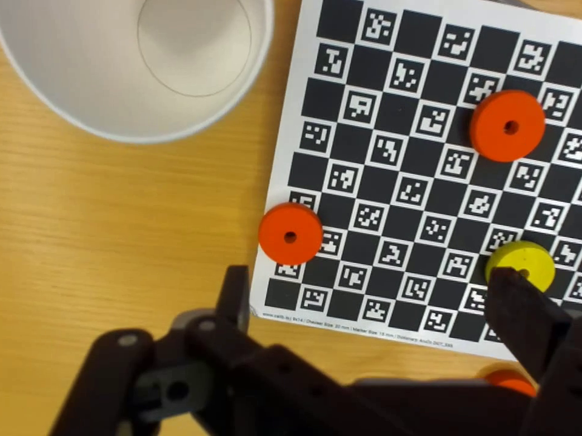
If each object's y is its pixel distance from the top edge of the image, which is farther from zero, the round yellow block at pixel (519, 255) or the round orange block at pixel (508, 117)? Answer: The round yellow block.
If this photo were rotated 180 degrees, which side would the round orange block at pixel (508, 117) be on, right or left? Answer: Left.
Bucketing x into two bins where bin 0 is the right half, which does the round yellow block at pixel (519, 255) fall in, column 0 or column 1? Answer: Column 0.
